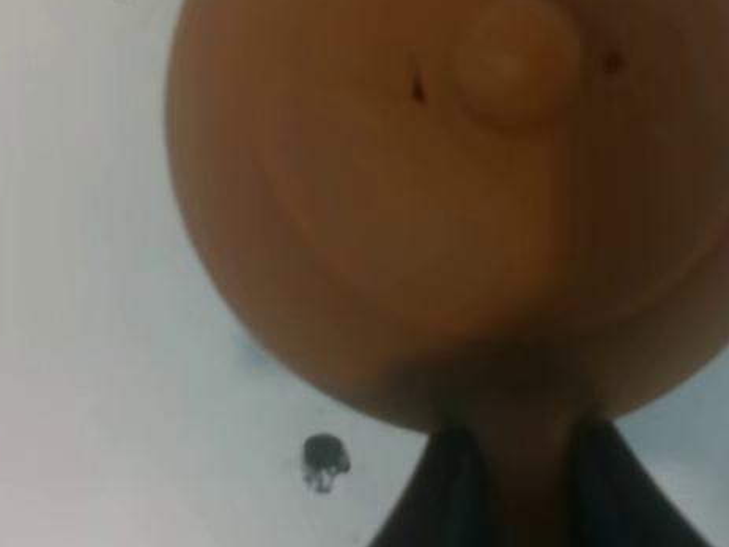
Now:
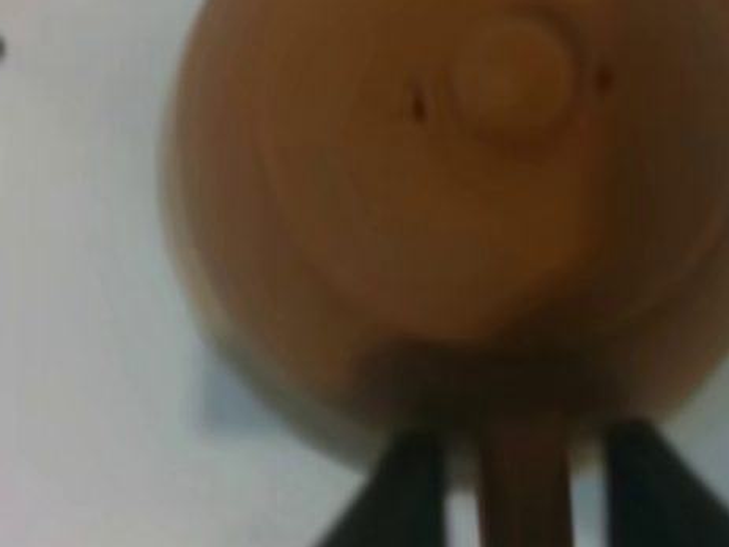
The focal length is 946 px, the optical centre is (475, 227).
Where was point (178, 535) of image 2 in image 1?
[256, 409]
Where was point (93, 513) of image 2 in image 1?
[185, 386]
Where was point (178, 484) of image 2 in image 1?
[259, 366]
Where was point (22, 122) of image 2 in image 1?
[140, 46]
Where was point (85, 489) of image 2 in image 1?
[179, 365]
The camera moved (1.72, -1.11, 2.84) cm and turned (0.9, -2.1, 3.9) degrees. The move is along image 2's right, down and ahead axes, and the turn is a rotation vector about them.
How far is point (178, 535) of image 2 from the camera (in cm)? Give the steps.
In image 1: (256, 409)
Lens distortion: small
With the camera's turn undone = (256, 409) rotated by (-0.9, 2.1, -3.9) degrees = (305, 436)
Parallax in x = 305 − 178 = 127 px
Pixels from centre = 305 − 475 = -170 px
Depth = (focal length × move right − pixels from centre × move ahead) / parallax = (946 × 1.72 − (-170) × 2.84) / 127 = (1627.12 − (-482.8)) / 127 = 2109.92 / 127 = 16.6 cm
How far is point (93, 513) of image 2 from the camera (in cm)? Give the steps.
In image 1: (185, 386)
Lens distortion: small
With the camera's turn undone = (185, 386) rotated by (-0.9, 2.1, -3.9) degrees = (234, 418)
Parallax in x = 234 − 93 = 141 px
Pixels from centre = 234 − 475 = -241 px
Depth = (focal length × move right − pixels from centre × move ahead) / parallax = (946 × 1.72 − (-241) × 2.84) / 141 = (1627.12 − (-684.44)) / 141 = 2311.56 / 141 = 16.4 cm
